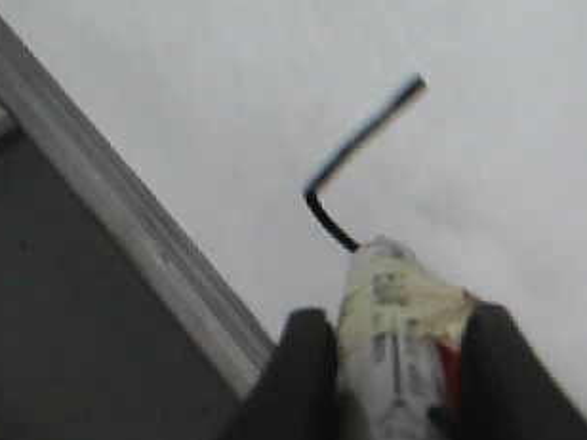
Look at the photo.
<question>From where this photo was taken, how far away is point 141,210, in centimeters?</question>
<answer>28.5 centimeters</answer>
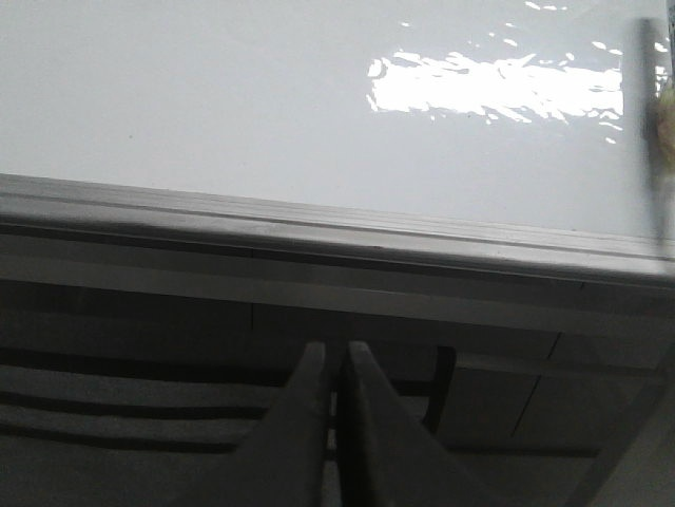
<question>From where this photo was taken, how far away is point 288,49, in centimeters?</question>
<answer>25.3 centimeters</answer>
